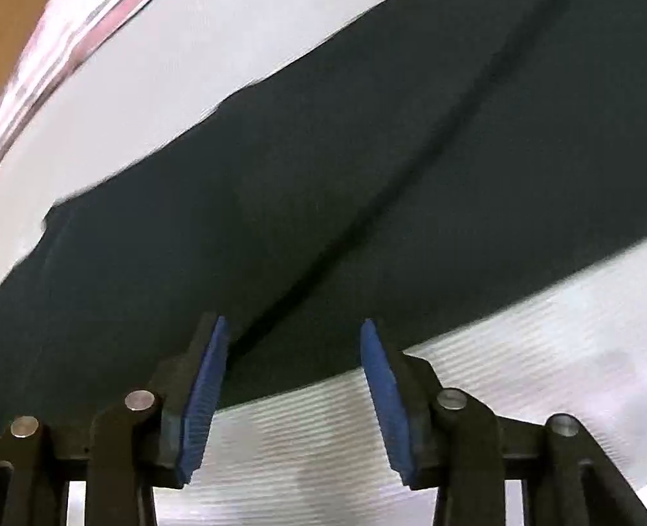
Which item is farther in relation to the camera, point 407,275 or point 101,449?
point 407,275

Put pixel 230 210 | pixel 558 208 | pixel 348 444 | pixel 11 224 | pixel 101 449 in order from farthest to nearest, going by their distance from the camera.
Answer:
1. pixel 11 224
2. pixel 230 210
3. pixel 348 444
4. pixel 558 208
5. pixel 101 449

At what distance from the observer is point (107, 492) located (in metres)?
0.054

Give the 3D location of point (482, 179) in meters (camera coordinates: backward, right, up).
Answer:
(-0.171, 0.074, 0.037)

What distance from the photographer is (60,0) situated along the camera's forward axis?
370 millimetres

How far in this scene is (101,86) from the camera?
0.397m

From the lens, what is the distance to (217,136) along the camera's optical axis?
25.7cm

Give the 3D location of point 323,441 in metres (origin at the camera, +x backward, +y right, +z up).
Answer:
(-0.178, 0.001, -0.086)

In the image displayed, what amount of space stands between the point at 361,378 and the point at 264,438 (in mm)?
62

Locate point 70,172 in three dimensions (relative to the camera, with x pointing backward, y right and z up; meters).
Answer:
(-0.377, -0.285, 0.097)

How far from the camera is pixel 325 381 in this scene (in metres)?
0.185

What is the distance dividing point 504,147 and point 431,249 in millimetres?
60

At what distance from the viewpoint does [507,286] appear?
0.157 meters

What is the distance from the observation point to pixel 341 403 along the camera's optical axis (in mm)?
180

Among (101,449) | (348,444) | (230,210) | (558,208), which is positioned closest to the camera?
(101,449)

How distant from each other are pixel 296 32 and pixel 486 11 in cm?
14.0

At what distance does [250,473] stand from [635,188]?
9.14 inches

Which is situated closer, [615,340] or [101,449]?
[101,449]

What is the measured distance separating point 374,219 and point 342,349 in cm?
6.3

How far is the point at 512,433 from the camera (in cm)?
7.7

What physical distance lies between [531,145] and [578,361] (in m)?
0.098

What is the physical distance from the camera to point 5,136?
20.08 inches

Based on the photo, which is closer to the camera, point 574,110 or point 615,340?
point 615,340
